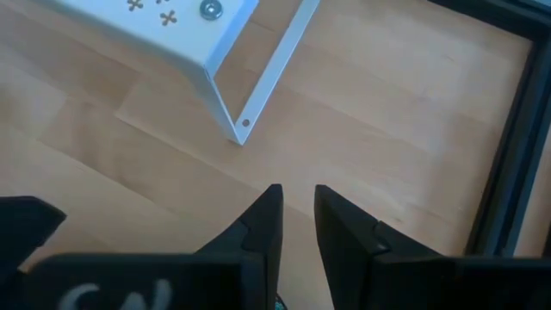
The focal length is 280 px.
TCP aim correction toward the white perforated rack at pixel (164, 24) = left 55 mm, then up 66 mm
